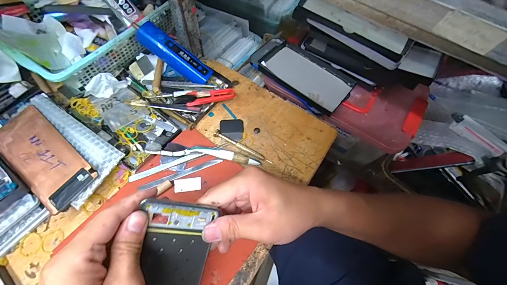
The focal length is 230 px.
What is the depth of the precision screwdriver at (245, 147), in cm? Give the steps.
Edges: (215, 132), (273, 163)
True span parallel to the image plane: about 10.5 cm
Span in the image = sqrt((273 - 215)^2 + (163 - 132)^2) = 66 px
Distance = focal length * true span / span in the image = 230 * 10.5 / 66 = 36.6 cm
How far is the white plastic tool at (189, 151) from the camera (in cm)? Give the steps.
Edges: (145, 150), (234, 157)
True span parallel to the image plane: about 13.5 cm
Span in the image = sqrt((234 - 145)^2 + (157 - 150)^2) = 89 px
Distance = focal length * true span / span in the image = 230 * 13.5 / 89 = 34.9 cm
